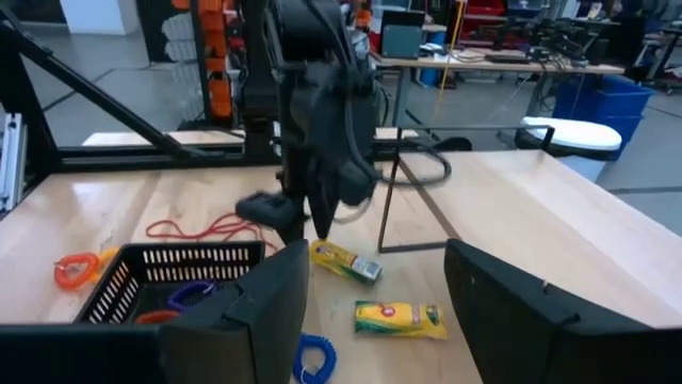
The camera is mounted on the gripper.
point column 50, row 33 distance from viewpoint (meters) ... 4.95
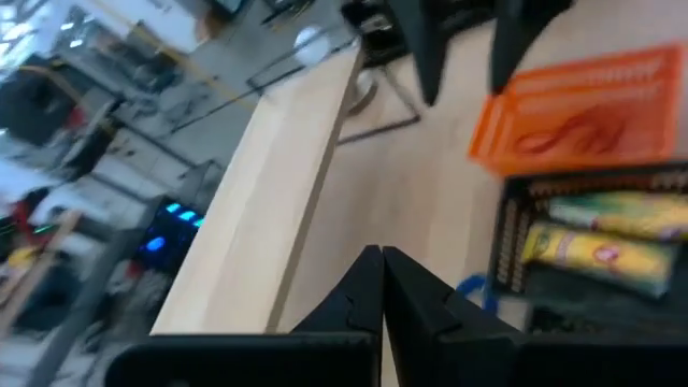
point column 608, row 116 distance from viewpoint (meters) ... 0.33
